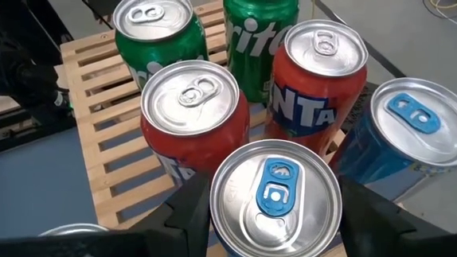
**Question:** After a horizontal flip of the image, would the green can near x=160, y=36 sit on the right side of the silver-blue can near x=275, y=199?
**Answer:** yes

**Question:** In the camera image, is it false that the green can near x=160, y=36 isn't on the silver-blue can near x=275, y=199's left?
**Answer:** yes

**Question:** Suppose the image is a map with north at the top. Is the silver-blue can near x=275, y=199 north of the green can near x=160, y=36?
**Answer:** no

